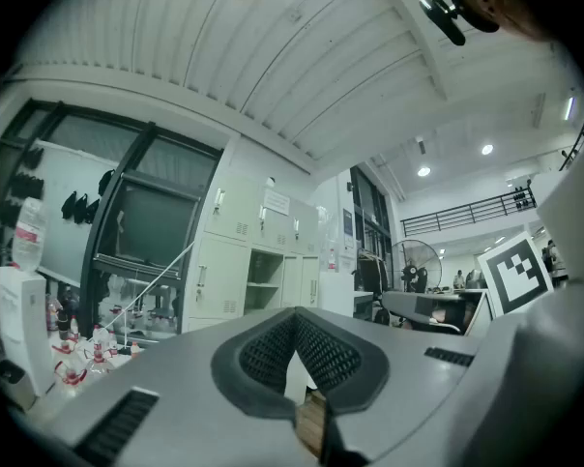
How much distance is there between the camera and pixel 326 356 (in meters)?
0.068

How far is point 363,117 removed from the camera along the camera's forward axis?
139.5cm

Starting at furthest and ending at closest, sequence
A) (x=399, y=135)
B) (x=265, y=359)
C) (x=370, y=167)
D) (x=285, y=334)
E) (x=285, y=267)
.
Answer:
(x=370, y=167) → (x=399, y=135) → (x=285, y=267) → (x=285, y=334) → (x=265, y=359)

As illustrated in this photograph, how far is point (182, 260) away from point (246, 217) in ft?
2.886

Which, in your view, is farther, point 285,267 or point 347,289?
point 347,289

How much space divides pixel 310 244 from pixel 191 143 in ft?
6.132

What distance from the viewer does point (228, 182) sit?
35.06 inches

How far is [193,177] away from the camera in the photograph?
4.825 ft

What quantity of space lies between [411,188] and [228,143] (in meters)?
7.229

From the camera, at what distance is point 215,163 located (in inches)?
65.25

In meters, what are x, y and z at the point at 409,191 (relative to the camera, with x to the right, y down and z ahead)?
(5.417, -1.951, 5.556)

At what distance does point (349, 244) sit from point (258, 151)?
2088 mm

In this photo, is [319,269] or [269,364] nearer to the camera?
[269,364]

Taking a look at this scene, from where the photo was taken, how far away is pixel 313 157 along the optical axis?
7.086 ft

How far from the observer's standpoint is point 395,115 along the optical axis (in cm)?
111.6

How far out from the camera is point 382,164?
4.507 meters

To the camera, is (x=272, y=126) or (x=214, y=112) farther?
(x=272, y=126)

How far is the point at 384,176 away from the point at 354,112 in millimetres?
4729

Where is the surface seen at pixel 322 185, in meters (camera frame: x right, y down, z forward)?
(0.516, -0.826, 2.395)

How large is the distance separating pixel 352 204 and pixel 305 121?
1913mm

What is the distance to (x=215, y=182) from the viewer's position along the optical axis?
834 mm

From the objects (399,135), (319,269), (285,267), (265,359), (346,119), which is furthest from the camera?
(346,119)

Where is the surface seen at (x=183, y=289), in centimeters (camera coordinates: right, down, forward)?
(-103.1, 52.7, 115.3)
